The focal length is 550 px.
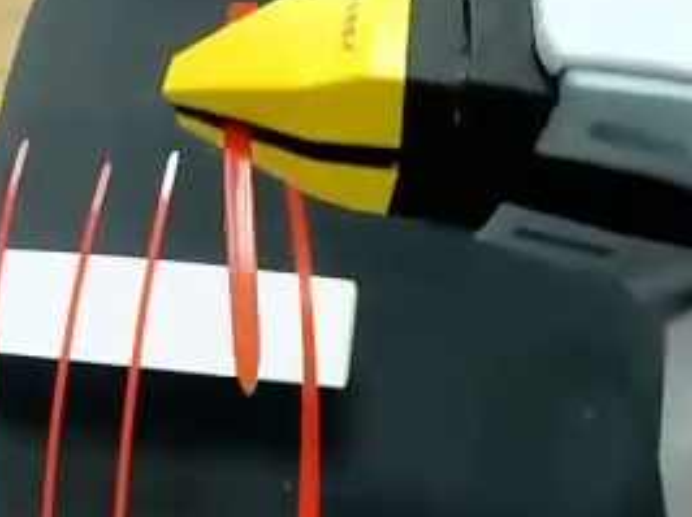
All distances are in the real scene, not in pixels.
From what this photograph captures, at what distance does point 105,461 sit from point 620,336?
1.535ft

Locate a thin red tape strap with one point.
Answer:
(308, 409)

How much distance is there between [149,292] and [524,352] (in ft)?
1.03

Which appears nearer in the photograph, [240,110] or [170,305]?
[240,110]

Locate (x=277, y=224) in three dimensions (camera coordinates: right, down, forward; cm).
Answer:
(-5.4, -2.7, 43.3)

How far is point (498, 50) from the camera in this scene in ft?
0.25

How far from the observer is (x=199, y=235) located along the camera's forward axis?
419 millimetres

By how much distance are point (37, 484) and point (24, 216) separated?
0.21 m

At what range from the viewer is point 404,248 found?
0.45 m

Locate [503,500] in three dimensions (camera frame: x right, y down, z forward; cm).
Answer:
(13.8, 20.0, 42.4)

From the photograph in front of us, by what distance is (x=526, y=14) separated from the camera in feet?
0.25

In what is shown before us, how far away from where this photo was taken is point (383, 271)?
443mm

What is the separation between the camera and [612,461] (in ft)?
1.49

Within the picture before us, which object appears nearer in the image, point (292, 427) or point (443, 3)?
point (443, 3)

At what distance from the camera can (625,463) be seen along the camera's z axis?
457mm

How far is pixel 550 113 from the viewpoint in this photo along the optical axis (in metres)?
0.08

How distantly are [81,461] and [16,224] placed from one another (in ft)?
0.65

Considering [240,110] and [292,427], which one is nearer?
[240,110]
